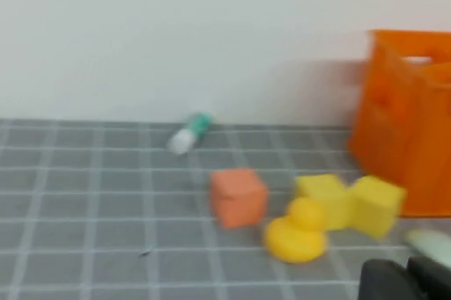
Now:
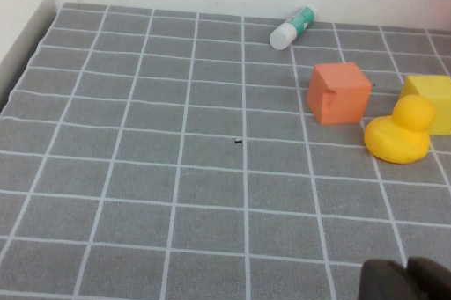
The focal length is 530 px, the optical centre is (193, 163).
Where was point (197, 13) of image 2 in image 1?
[98, 122]
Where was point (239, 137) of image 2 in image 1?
[145, 249]
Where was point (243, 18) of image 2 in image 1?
[142, 124]
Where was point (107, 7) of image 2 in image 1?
[7, 121]
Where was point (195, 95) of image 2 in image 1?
[100, 208]
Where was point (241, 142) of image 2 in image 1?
[148, 255]
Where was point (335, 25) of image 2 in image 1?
[229, 126]
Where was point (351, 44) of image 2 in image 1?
[245, 145]
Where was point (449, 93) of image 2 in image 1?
[337, 192]
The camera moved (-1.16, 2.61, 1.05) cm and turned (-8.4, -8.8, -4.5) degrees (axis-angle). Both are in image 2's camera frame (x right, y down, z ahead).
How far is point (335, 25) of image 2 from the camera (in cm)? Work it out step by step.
Match in image 1: (229, 126)
Lens distortion: small
Corrected for the turn = (229, 126) rotated by (8.4, 8.8, 4.5) degrees = (320, 51)
Shift in y = 51 − 25 = 26 px
Pixels from centre = 51 − 163 = -112 px
Depth = (focal length × move down − pixels from centre × move ahead) ÷ shift = (530 × 2.61 − (-112) × 1.05) ÷ 26 = (1383.3 − (-117.6)) ÷ 26 = 1500.9 ÷ 26 = 57.7 cm
